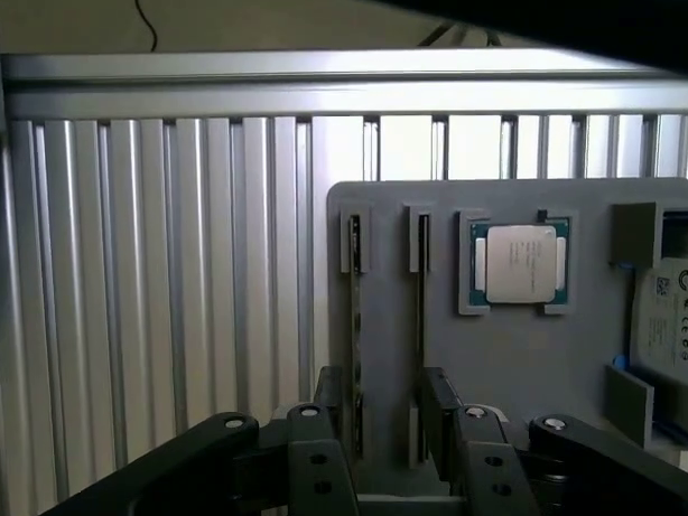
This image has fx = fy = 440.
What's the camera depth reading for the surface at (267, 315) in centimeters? Approx. 26.9 centimeters
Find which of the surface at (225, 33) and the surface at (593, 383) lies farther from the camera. The surface at (225, 33)
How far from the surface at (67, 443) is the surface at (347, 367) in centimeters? Approx. 18.7 centimeters
